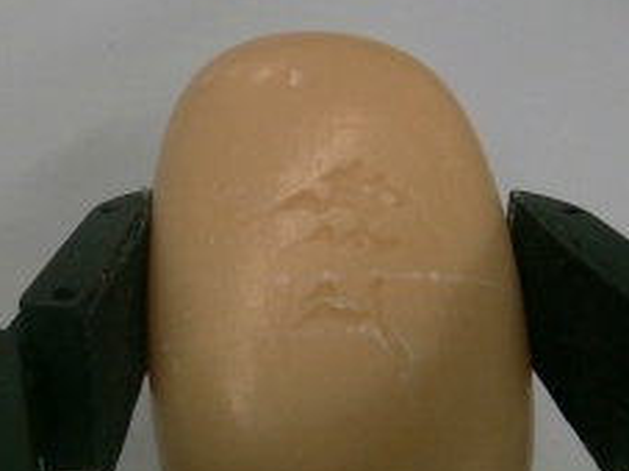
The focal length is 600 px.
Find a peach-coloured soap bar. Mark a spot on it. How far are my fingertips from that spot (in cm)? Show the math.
Where the fingertips would meet: pixel (320, 239), depth ≈ 11.4 cm
Peach-coloured soap bar: pixel (339, 358), depth ≈ 7.5 cm
Forward = object depth - fingertip depth = 7.5 - 11.4 = -3.9 cm
Right of the fingertips ≈ -0.1 cm
Down from the fingertips ≈ 1.2 cm
Distance = √(forward² + right² + down²) = √((-3.9)² + (-0.1)² + 1.2²) = 4.1 cm
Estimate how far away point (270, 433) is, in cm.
7.3
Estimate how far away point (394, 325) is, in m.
0.077
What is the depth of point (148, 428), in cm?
12.9
